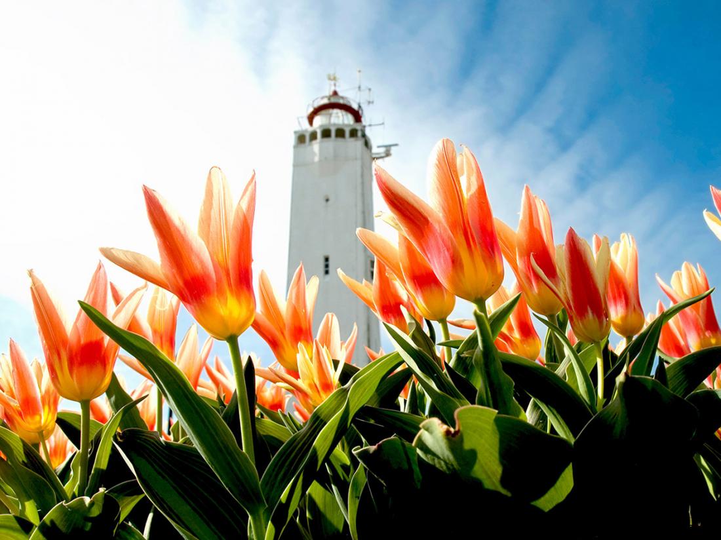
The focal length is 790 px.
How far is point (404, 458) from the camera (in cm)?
30.0
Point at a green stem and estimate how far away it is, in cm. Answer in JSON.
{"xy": [242, 398], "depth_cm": 32.8}
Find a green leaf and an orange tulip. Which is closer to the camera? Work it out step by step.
Green leaf: at (193, 416), depth: about 31.3 cm
Orange tulip: at (202, 257), depth: about 34.8 cm
Compare the depths: 31.3 < 34.8
Closer: green leaf
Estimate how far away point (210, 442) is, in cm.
31.0
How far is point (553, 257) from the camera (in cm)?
39.2
